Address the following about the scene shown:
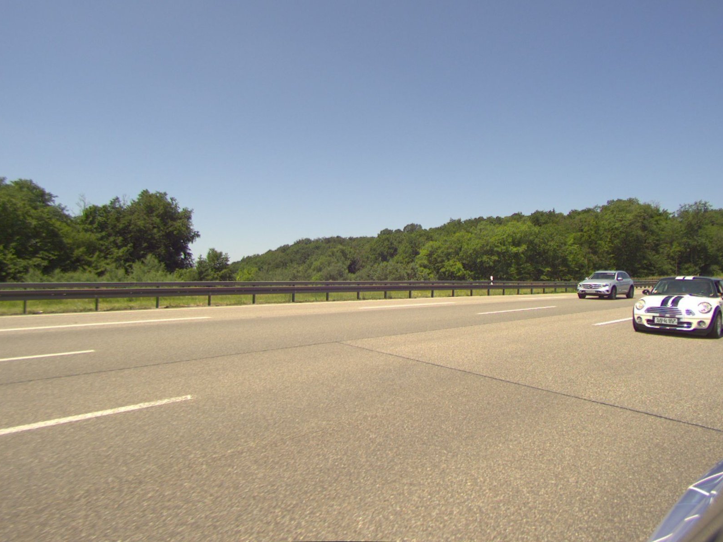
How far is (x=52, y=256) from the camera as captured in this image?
231ft

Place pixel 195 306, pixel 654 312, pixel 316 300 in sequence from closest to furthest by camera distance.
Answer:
1. pixel 654 312
2. pixel 195 306
3. pixel 316 300

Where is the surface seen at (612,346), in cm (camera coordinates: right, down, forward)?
(480, 138, 881)

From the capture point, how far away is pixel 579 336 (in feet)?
32.9

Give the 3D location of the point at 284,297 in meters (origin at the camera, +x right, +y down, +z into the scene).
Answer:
(-3.53, 1.15, 20.29)

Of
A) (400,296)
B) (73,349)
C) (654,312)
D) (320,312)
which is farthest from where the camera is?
(400,296)

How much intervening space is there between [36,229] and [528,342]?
84940mm

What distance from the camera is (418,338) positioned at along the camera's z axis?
9.49m

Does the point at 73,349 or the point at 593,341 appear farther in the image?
the point at 593,341

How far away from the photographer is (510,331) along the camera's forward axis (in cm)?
1088

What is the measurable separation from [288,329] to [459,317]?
231 inches

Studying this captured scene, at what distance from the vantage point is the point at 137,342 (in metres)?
8.44

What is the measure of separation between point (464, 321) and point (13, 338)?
1061 cm

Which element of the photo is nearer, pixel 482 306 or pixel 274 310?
pixel 274 310

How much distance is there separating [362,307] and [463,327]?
6.36 meters

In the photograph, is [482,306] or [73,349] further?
[482,306]

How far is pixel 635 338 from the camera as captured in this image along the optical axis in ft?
32.9

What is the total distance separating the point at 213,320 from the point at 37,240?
7489 cm

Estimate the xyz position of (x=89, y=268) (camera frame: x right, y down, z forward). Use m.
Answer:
(-46.87, -0.44, 75.51)

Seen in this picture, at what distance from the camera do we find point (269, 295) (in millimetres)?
23074

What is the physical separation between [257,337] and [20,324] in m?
6.37

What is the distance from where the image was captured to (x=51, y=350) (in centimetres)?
746

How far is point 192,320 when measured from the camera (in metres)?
12.1
